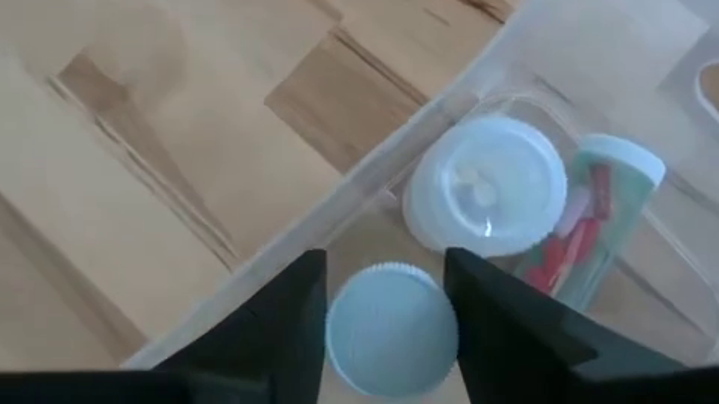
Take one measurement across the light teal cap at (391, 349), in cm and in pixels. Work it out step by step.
Physical size ≈ 2.5 cm
Endpoints: (391, 263), (391, 398)
Size in pixels = 398 - 263 = 135 px
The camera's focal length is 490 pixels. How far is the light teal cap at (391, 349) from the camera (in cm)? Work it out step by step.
Distance from the camera = focal length · physical size / size in pixels = 490 · 2.5 / 135 = 9.1 cm
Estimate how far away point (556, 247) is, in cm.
15.6
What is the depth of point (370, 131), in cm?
17.3
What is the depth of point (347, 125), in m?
0.174
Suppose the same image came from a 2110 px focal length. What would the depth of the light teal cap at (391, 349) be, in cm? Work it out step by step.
Distance from the camera = focal length · physical size / size in pixels = 2110 · 2.5 / 135 = 39.1 cm
